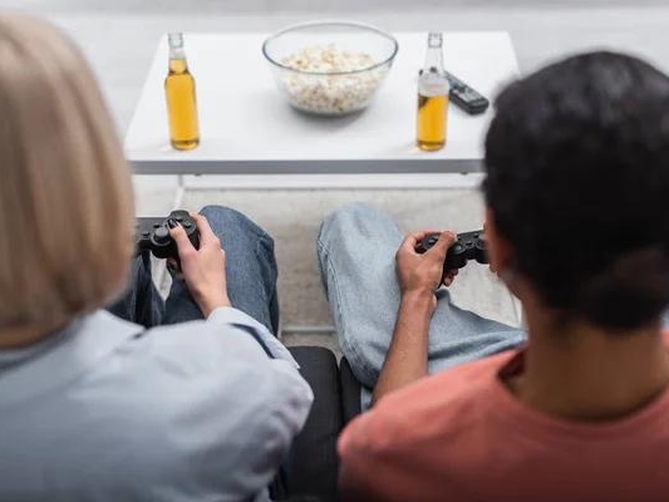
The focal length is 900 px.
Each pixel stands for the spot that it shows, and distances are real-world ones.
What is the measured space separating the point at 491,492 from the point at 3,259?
0.43 metres

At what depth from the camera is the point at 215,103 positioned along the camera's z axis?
183cm

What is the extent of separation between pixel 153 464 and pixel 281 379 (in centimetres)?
19

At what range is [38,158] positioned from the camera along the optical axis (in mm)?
686

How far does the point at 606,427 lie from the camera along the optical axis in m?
0.69

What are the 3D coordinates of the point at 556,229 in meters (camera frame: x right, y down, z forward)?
(0.16, -0.02, 0.65)

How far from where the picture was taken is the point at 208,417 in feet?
2.70

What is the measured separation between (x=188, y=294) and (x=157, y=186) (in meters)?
1.15

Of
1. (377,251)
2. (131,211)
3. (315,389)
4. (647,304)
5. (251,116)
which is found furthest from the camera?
(251,116)

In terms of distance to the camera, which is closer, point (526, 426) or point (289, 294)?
point (526, 426)

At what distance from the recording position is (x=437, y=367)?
1.27m

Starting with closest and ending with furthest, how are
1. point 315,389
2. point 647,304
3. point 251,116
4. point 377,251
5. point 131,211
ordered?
1. point 647,304
2. point 131,211
3. point 315,389
4. point 377,251
5. point 251,116

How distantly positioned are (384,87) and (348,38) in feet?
0.58

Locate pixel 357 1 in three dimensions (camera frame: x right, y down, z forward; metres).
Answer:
(0.09, -0.95, 3.44)

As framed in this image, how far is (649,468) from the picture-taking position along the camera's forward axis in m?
0.70

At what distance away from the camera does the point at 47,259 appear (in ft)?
2.36

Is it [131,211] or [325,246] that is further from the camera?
[325,246]

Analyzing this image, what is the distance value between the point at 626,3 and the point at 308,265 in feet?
6.52

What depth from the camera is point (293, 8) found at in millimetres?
3420

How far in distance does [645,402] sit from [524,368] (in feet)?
0.41

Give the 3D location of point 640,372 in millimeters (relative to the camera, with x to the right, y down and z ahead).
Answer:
(242, 96, 713)

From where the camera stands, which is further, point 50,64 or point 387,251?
point 387,251

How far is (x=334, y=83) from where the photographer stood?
1.71 meters
